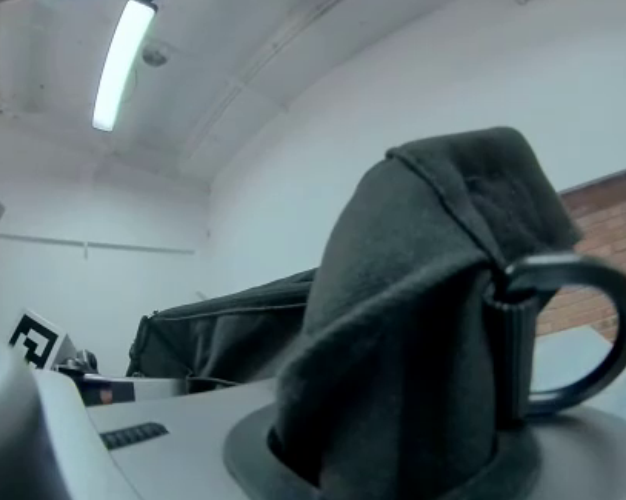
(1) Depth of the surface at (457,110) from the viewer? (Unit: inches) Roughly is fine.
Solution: Approximately 37 inches.
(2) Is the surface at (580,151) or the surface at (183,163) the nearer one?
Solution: The surface at (580,151).
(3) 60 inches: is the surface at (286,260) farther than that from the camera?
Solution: Yes.
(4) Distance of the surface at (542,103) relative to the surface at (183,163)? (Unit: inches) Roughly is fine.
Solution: Approximately 126 inches.
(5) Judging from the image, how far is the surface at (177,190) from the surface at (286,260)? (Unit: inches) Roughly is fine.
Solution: Approximately 72 inches.
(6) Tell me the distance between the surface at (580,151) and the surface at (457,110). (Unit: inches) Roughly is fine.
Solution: Approximately 26 inches.
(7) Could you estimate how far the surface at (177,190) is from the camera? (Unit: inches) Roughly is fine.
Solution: Approximately 106 inches.
